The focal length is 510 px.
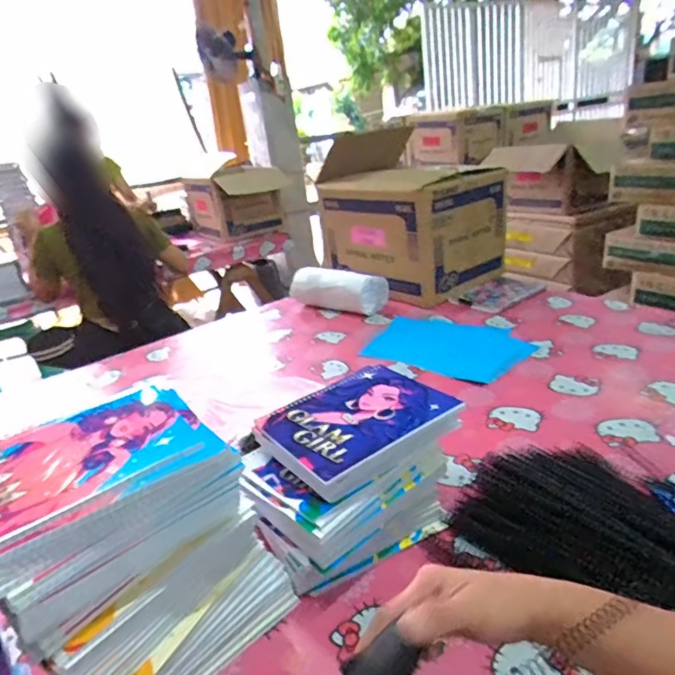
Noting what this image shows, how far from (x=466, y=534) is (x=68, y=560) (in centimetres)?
42.5

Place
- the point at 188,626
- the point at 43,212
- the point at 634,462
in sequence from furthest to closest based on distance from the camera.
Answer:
the point at 43,212 → the point at 634,462 → the point at 188,626

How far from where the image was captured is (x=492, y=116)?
8.166ft

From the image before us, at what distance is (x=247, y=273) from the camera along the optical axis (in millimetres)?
2383

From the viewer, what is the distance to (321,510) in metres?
0.509

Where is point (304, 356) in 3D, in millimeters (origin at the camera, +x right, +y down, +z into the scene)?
(-72, 42, 1127)

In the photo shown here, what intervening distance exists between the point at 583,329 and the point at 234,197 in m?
1.660

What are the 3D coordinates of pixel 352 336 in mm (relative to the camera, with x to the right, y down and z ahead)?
(36, -2, 1188)

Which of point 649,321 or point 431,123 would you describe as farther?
point 431,123

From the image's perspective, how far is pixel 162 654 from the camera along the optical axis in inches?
17.78

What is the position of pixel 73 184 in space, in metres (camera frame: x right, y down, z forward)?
(-0.774, -0.448, 1.496)

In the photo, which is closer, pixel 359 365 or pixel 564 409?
pixel 564 409

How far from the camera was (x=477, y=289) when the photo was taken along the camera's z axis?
1343 mm

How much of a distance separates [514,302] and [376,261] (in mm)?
369

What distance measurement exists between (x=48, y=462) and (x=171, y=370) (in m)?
0.744

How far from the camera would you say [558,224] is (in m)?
2.248

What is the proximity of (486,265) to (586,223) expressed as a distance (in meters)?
1.100

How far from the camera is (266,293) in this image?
2625mm

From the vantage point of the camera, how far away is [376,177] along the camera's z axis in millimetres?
1328

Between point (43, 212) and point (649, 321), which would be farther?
point (43, 212)

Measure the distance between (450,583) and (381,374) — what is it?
1.106 feet

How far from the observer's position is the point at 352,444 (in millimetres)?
534

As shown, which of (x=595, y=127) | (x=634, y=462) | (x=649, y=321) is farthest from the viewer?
(x=595, y=127)
